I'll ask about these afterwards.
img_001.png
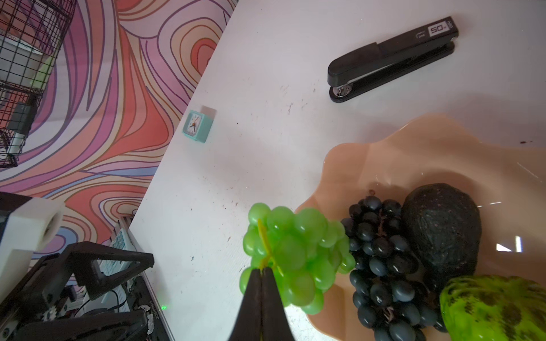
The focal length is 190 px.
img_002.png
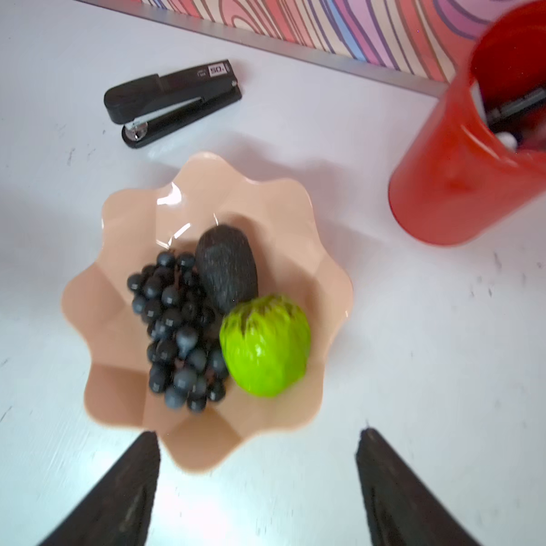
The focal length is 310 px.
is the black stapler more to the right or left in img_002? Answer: Left
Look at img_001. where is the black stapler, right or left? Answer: Right
